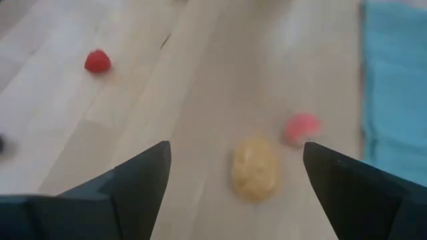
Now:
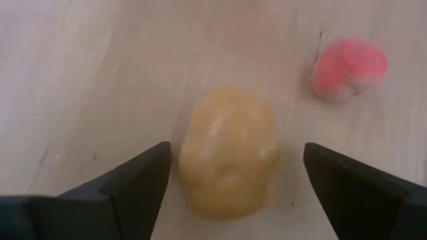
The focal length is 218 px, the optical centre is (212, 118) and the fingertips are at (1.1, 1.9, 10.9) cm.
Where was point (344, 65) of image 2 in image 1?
[301, 126]
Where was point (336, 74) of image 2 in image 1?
[297, 131]
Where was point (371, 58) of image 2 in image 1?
[313, 122]
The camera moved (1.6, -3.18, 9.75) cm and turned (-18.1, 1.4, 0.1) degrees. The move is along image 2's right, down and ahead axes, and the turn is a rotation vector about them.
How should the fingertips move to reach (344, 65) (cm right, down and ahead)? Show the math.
In image 1: (301, 126)
Lens distortion: small
Corrected for the turn = (301, 126) rotated by (18.1, -1.4, -0.1) degrees = (298, 56)
Shift in x = 298 − 344 = -46 px
Pixels from centre = 298 − 212 = 86 px
Depth = (focal length × move right − pixels from centre × move ahead) ÷ shift = (218 × 1.6 − 86 × 9.75) ÷ (-46) = (348.8 − 838.5) ÷ (-46) = -489.7 ÷ (-46) = 10.6 cm
Right of the camera = (x − centre x) × depth ÷ focal length = (344 − 212) × 10.6 ÷ 218 = 6.4 cm
Down from the camera = (y − centre y) × depth ÷ focal length = (65 − 118) × 10.6 ÷ 218 = -2.6 cm
From the fingertips = (right, down, depth) − fingertips = (6.4, -2.6, 10.6) − (1.1, 1.9, 10.9) = (5.3, -4.5, -0.3) cm
Would closing now pinch that exact spot? no
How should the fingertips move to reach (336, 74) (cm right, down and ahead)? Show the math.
In image 1: (297, 131)
Lens distortion: small
Corrected for the turn = (297, 131) rotated by (18.1, -1.4, -0.1) degrees = (293, 61)
Shift in x = 293 − 336 = -43 px
Pixels from centre = 293 − 212 = 81 px
Depth = (focal length × move right − pixels from centre × move ahead) ÷ shift = (218 × 1.6 − 81 × 9.75) ÷ (-43) = (348.8 − 789.75) ÷ (-43) = -440.95 ÷ (-43) = 10.3 cm
Right of the camera = (x − centre x) × depth ÷ focal length = (336 − 212) × 10.3 ÷ 218 = 5.9 cm
Down from the camera = (y − centre y) × depth ÷ focal length = (74 − 118) × 10.3 ÷ 218 = -2.1 cm
From the fingertips = (right, down, depth) − fingertips = (5.9, -2.1, 10.3) − (1.1, 1.9, 10.9) = (4.8, -4.0, -0.6) cm
Would closing now pinch that exact spot? no
